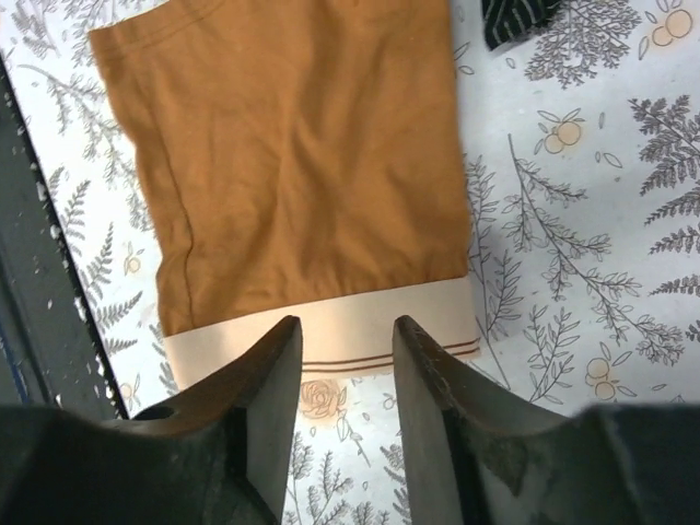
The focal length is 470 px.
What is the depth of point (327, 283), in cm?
21.6
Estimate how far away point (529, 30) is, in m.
0.209
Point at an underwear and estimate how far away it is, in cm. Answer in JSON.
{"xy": [284, 98], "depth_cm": 22.8}
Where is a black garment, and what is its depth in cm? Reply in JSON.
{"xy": [503, 22], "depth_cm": 19.6}
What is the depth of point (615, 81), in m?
0.202
